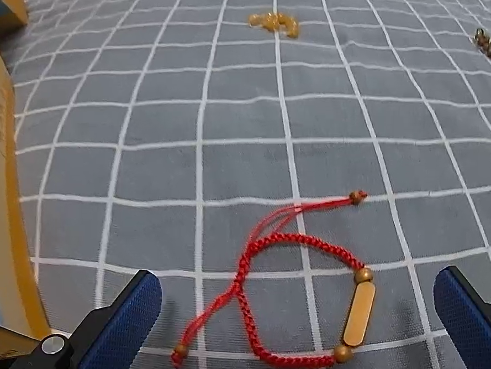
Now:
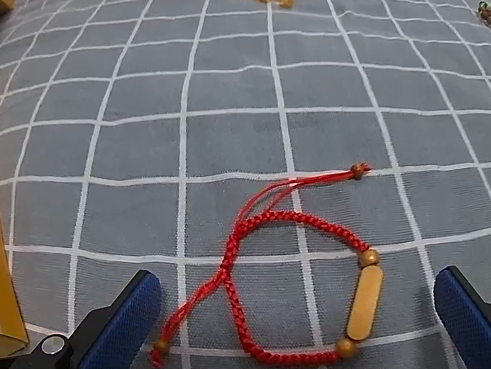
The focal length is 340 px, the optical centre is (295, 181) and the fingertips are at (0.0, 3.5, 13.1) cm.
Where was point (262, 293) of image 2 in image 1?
[270, 304]
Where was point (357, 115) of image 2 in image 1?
[356, 145]
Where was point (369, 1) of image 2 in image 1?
[371, 31]
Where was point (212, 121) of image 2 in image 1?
[226, 149]
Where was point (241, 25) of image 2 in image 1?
[251, 55]
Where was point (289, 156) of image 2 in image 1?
[295, 183]
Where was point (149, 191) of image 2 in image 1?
[169, 212]
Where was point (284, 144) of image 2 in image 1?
[290, 172]
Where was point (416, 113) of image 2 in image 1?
[410, 143]
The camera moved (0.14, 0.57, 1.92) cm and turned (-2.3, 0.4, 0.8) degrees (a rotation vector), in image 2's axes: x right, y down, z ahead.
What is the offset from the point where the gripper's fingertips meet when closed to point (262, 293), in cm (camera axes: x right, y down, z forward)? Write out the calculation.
Match in image 1: (270, 304)
Lens distortion: small
With the camera's turn undone = (270, 304) rotated by (2.3, -0.4, -0.8) degrees = (270, 289)
Parallax in x = 270 - 262 = 8 px, too small to triangulate
Estimated depth: about 12.4 cm
Right of the camera: about -1.3 cm
Down from the camera: about 4.2 cm
Offset = (right, down, depth) - fingertips = (-1.3, 4.2, 12.4) - (0.0, 3.5, 13.1) = (-1.3, 0.7, -0.7) cm
Would the fingertips close on that exact spot? yes
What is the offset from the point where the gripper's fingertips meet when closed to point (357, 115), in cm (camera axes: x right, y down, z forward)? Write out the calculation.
Match in image 1: (356, 145)
Lens distortion: too large to triangulate
Estimated depth: about 17.2 cm
Right of the camera = (x - centre x) * depth / focal length = (357 - 295) * 17.2 / 340 = 3.1 cm
Down from the camera = (y - centre y) * depth / focal length = (115 - 181) * 17.2 / 340 = -3.3 cm
Offset = (right, down, depth) - fingertips = (3.1, -3.3, 17.2) - (0.0, 3.5, 13.1) = (3.1, -6.8, 4.1) cm
Would the fingertips close on that exact spot? no
